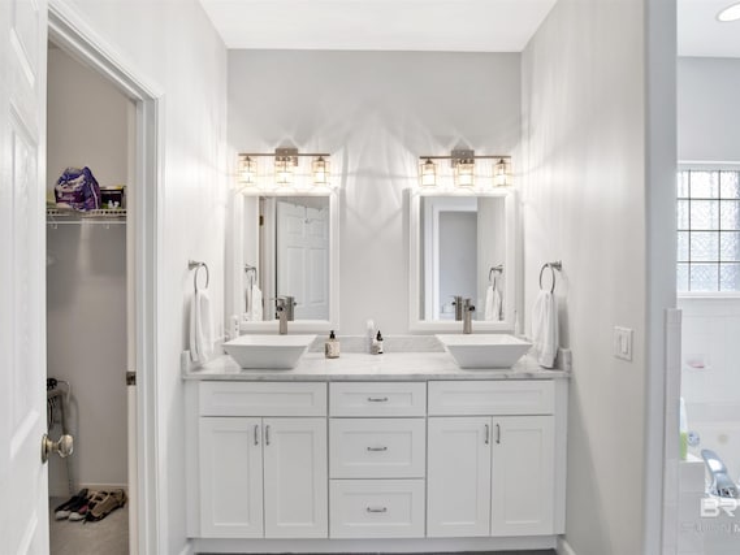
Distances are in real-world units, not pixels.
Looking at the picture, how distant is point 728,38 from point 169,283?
121 inches

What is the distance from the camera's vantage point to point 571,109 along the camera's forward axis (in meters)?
2.41

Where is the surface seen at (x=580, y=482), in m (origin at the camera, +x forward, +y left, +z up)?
(2.37, -0.94, -0.92)

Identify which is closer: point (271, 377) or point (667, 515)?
point (667, 515)

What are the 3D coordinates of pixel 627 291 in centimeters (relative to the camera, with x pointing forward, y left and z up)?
(189, -92, -5)

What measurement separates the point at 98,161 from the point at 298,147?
3.93 feet

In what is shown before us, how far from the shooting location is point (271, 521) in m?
2.53

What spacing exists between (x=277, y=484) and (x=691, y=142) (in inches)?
116

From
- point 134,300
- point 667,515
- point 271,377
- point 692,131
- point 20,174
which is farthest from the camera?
point 692,131

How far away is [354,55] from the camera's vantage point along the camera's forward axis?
3.16m

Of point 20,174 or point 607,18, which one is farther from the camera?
point 607,18

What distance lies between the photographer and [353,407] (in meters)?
2.53

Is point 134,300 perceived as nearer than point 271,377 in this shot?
Yes

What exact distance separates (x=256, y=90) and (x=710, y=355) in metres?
3.07

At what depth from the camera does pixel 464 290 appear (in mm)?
3206

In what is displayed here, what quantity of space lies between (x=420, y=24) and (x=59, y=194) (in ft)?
7.14

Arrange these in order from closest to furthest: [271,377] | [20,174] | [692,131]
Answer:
[20,174] < [271,377] < [692,131]

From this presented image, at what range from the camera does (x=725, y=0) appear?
2.37 m

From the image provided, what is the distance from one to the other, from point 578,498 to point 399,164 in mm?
2014

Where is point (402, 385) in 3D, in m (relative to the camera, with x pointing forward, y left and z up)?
(2.54, -0.16, -0.52)

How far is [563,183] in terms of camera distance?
252 centimetres

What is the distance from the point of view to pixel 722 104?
301 centimetres

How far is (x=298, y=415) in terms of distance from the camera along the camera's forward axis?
99.2 inches
